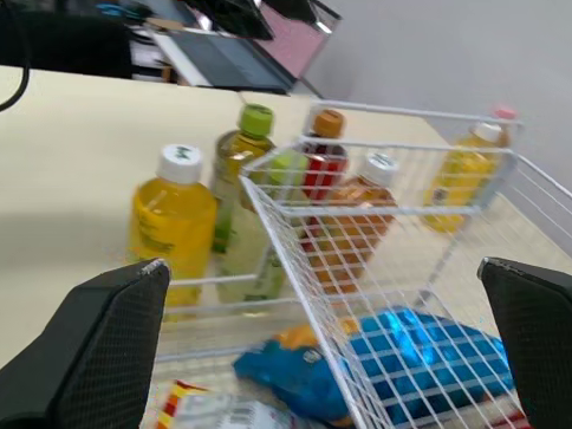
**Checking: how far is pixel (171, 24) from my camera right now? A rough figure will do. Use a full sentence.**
From where the picture was taken, pixel (171, 24) is about 133 cm away.

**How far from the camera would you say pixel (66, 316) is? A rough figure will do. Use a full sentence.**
From the look of it, pixel (66, 316) is 7 cm from the camera.

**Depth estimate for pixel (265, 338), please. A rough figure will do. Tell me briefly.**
The camera is separated from pixel (265, 338) by 40 cm.

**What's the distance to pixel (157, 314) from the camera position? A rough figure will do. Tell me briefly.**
The camera sees pixel (157, 314) at a depth of 9 cm.

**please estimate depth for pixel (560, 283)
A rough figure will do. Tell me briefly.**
Along the camera's viewing axis, pixel (560, 283) is 8 cm out.

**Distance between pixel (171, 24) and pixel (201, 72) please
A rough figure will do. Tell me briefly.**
The Euclidean distance from pixel (171, 24) to pixel (201, 72) measures 32 cm.

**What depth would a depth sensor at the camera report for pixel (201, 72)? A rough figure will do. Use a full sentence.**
The estimated depth of pixel (201, 72) from the camera is 111 cm.

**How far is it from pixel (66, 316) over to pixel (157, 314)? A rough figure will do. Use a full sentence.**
Measured in 3D, the distance from pixel (66, 316) to pixel (157, 314) is 3 cm.

